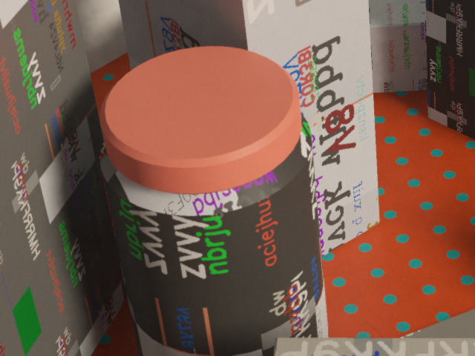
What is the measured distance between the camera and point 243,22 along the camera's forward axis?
519 millimetres

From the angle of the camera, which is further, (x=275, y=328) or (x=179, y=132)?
(x=275, y=328)

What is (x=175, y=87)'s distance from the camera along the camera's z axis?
50.4 centimetres

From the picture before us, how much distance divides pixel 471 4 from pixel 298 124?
15.3 cm

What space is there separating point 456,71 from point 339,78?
100 millimetres

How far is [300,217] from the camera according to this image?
50.5cm

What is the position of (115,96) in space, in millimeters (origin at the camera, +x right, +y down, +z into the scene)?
(-42, -28, 504)

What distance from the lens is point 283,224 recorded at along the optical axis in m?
0.50

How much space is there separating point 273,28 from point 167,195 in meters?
0.08

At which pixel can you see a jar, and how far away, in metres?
[214,204], 0.482 metres

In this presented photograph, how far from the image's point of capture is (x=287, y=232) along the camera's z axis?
501mm

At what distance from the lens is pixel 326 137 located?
1.882ft

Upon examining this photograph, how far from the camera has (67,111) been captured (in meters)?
0.52

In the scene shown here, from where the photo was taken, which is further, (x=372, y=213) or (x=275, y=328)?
(x=372, y=213)

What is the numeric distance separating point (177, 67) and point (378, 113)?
7.46 inches

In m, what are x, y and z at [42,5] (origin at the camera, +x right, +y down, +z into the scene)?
(-0.066, -0.059, 0.495)

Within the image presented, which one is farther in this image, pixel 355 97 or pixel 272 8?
pixel 355 97

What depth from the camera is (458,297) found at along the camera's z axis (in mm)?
583
